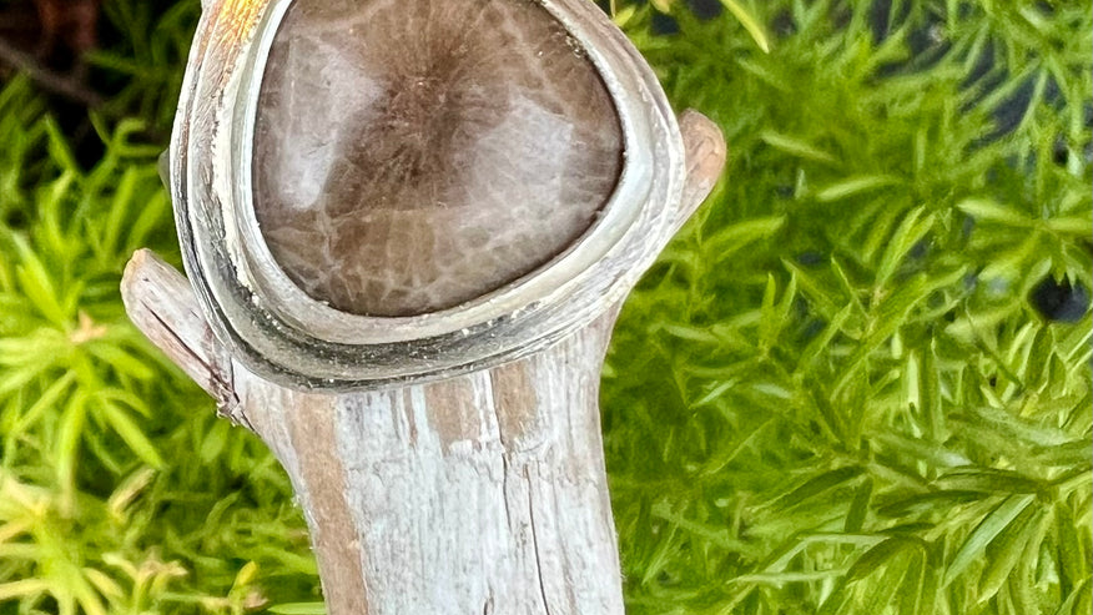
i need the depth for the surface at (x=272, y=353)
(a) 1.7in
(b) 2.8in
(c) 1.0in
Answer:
(b)
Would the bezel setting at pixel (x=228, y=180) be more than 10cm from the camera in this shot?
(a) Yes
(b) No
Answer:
(b)
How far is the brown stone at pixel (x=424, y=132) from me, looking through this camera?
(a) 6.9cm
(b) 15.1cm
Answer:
(a)
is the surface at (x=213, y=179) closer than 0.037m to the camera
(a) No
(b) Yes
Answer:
(a)
